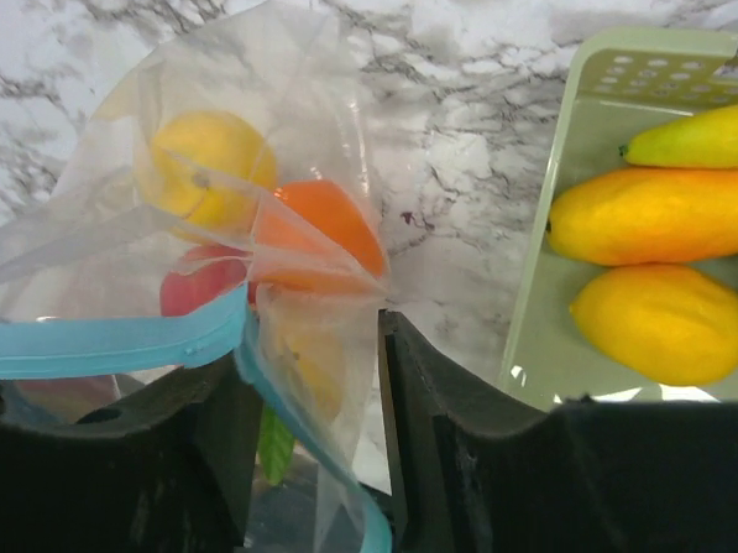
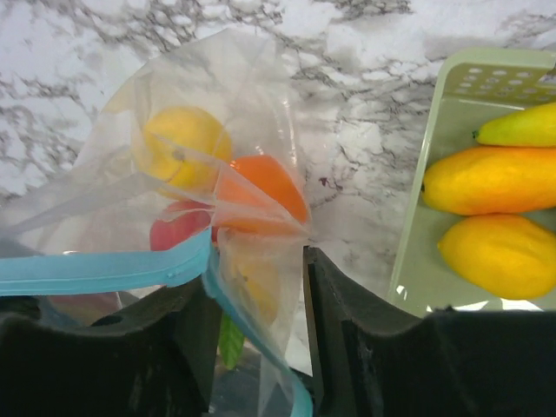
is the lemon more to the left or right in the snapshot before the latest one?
right
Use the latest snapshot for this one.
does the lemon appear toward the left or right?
right
